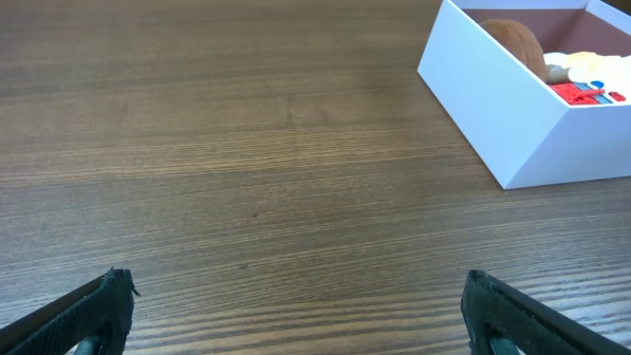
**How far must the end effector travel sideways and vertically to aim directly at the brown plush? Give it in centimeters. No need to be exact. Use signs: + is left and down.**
[-20, -4]

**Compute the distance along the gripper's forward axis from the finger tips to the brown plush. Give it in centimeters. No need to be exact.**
28

